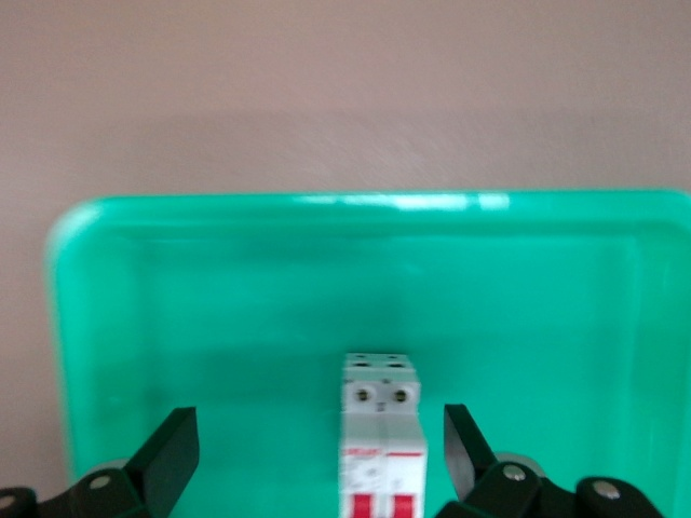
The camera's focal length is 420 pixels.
Looking at this photo, is the circuit breaker at (380, 442) or the spot at pixel (603, 155) farther from where the picture was taken?
The spot at pixel (603, 155)
How far off is the green tray at (217, 325) from whoever took this picture in cm?
Roughly 23.7 centimetres
From the camera, how far is the spot at pixel (239, 29) in cm?
Roughly 21.5 centimetres
